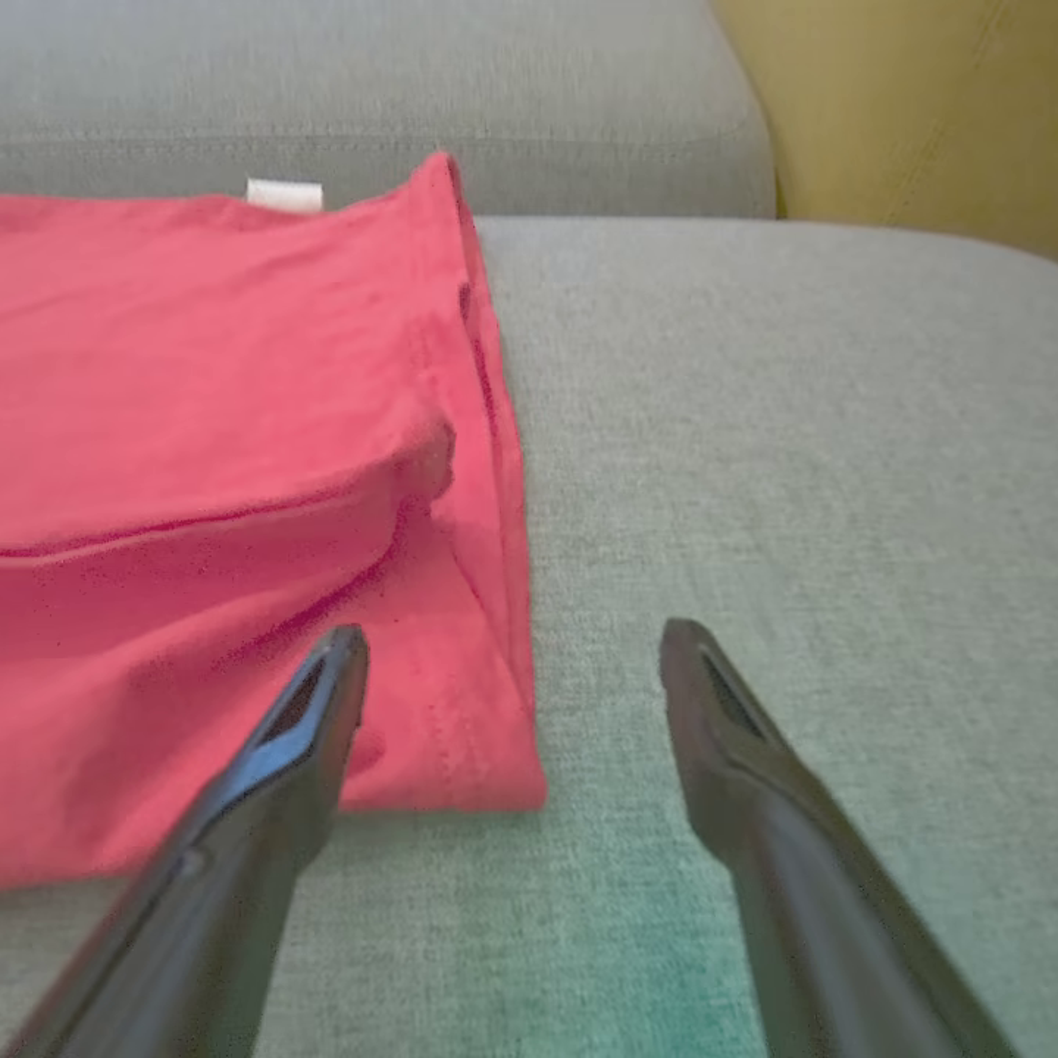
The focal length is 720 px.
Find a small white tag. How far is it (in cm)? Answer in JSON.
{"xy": [290, 196], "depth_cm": 26.0}
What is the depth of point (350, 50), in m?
0.365
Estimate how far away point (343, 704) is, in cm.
9.7
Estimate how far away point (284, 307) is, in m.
0.213
